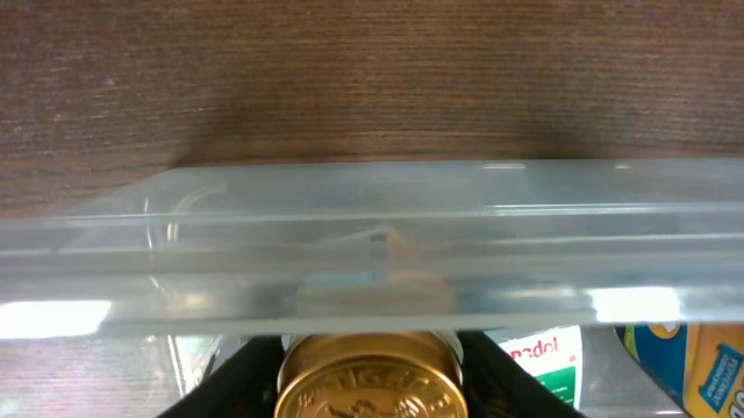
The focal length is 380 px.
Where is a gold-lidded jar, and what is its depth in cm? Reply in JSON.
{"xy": [352, 375], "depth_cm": 6.6}
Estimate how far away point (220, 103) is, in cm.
12.4
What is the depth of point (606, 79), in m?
0.12
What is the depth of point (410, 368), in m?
0.07
